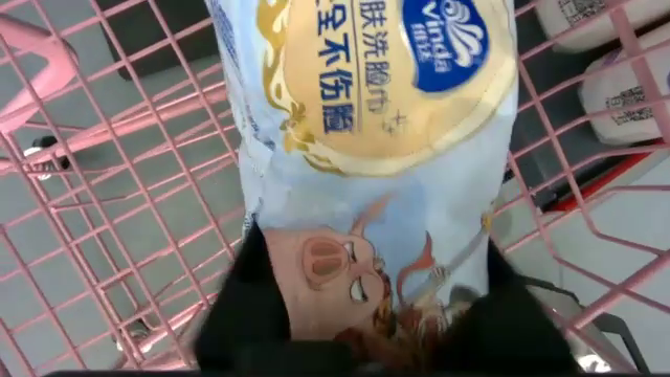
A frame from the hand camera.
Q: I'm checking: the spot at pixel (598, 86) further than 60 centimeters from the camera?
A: nope
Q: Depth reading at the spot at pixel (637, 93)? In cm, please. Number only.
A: 23.8
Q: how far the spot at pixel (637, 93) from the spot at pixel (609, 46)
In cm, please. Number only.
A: 6.2
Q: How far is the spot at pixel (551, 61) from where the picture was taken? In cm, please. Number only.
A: 28.6
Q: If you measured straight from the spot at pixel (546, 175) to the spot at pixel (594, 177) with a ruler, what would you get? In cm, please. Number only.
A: 4.1
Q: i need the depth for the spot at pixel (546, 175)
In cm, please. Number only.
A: 28.9
